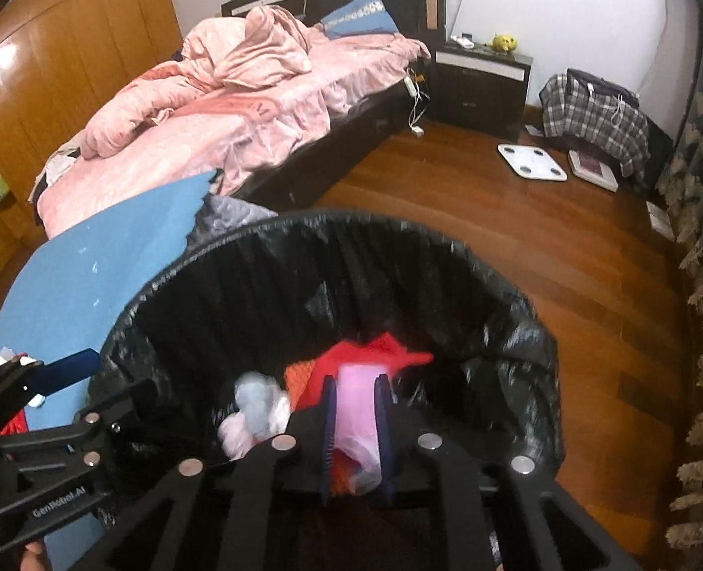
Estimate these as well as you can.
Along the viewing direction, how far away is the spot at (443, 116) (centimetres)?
146.0

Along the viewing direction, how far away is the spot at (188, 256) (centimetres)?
26.4

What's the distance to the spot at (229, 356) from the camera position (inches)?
11.9

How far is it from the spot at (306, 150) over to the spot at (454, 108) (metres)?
0.986

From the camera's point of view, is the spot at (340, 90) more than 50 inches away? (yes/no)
No

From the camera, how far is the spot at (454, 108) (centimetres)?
138.9

